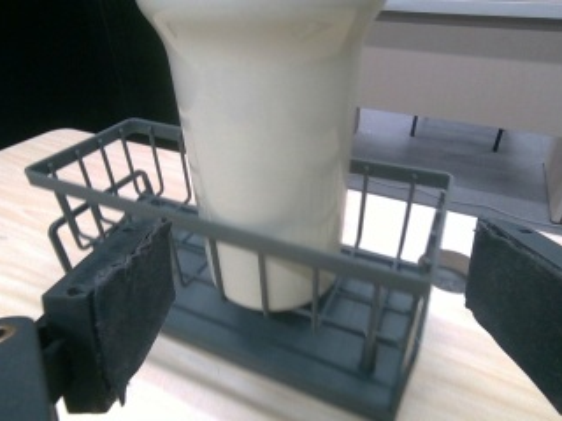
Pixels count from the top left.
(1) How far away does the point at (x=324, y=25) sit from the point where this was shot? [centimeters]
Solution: 12.5
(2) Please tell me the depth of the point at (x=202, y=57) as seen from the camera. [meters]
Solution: 0.135
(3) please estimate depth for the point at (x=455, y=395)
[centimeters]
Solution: 21.9
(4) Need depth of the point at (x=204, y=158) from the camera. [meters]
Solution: 0.164
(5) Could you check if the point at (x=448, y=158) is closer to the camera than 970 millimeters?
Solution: Nope
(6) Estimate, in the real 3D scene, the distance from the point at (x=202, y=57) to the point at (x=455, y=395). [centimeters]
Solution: 22.4
